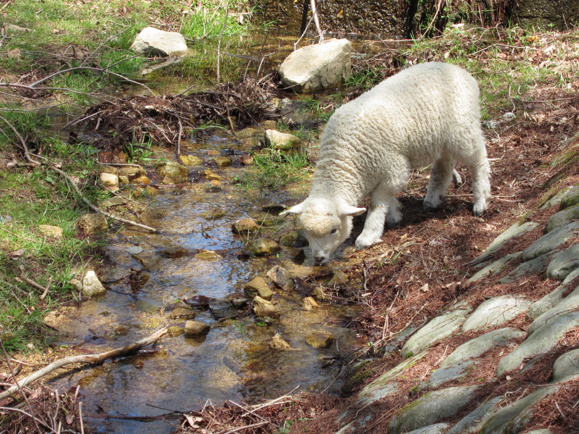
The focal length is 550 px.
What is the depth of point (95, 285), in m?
4.766
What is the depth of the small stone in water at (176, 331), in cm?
436.7
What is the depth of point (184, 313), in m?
4.574
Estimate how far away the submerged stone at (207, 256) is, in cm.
550.8
